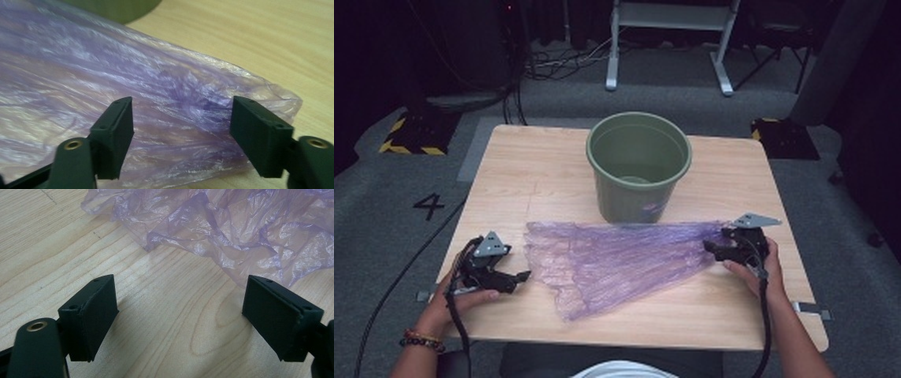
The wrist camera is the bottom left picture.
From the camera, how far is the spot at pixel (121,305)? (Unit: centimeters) It's about 10.5 cm away.
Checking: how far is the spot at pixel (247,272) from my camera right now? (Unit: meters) That's 0.110 m.
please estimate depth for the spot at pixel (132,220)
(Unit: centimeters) Maybe 13.6 cm.
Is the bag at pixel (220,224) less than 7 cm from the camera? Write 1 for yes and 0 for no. 0
